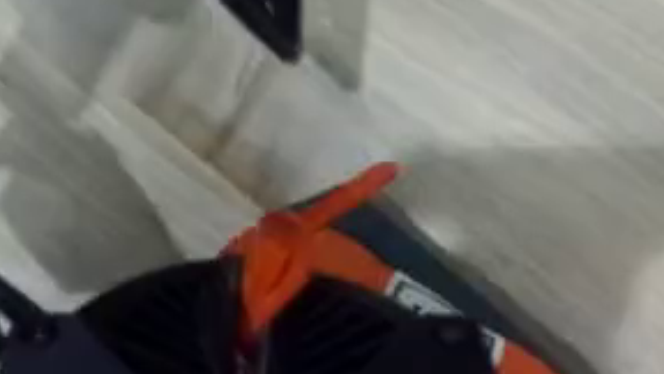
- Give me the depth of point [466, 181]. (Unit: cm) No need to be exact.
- It's roughly 30 cm from the lens.
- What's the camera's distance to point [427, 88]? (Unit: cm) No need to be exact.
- Depth: 30 cm.
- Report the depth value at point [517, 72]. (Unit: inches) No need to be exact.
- It's 12 in away.
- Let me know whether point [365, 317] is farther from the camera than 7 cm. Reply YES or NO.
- YES
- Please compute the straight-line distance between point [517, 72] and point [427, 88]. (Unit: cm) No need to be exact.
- Approximately 3 cm.
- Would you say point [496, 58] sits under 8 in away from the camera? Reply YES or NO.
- NO
